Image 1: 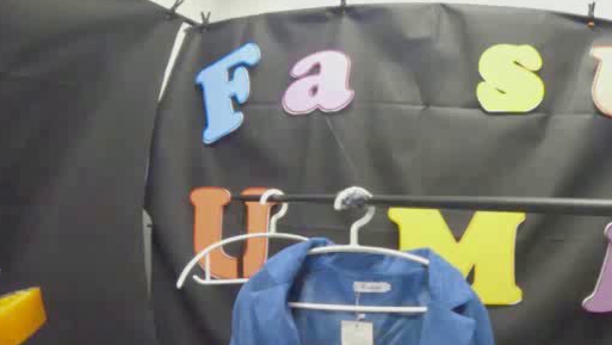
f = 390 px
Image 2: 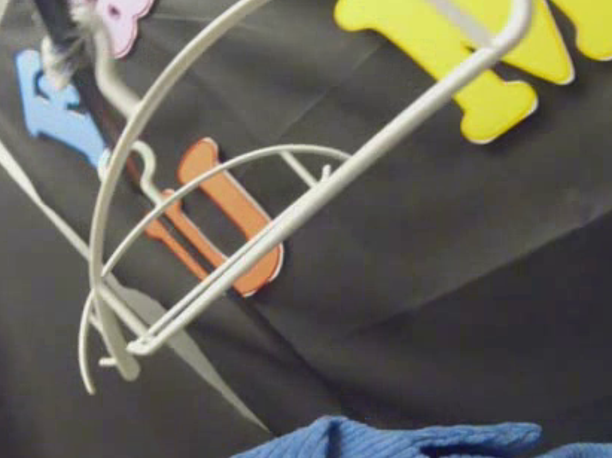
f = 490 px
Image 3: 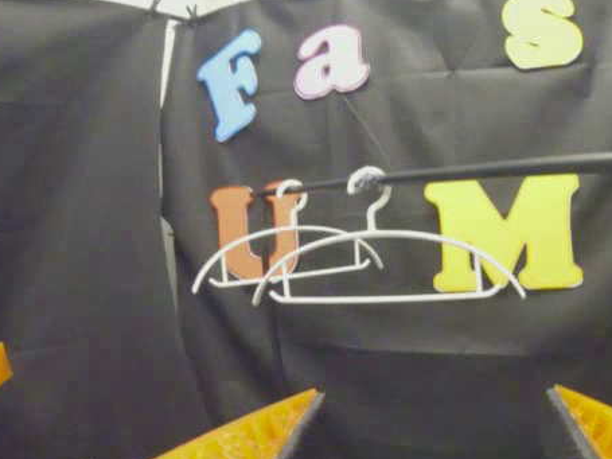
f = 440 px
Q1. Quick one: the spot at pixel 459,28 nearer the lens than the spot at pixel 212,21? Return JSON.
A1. {"value": true}

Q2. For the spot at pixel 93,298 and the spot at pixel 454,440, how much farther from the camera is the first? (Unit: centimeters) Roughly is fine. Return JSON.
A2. {"value_cm": 31}

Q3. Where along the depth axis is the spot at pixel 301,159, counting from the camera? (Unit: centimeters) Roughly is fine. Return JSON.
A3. {"value_cm": 110}

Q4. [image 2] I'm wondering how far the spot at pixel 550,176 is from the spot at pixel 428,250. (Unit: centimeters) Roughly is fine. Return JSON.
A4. {"value_cm": 20}

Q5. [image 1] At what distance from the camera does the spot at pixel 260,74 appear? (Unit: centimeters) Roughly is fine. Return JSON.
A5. {"value_cm": 62}

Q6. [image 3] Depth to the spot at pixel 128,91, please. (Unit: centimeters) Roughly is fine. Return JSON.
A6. {"value_cm": 128}

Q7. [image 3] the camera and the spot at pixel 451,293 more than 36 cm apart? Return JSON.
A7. {"value": true}

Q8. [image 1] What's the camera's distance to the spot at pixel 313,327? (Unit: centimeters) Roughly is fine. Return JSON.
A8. {"value_cm": 22}

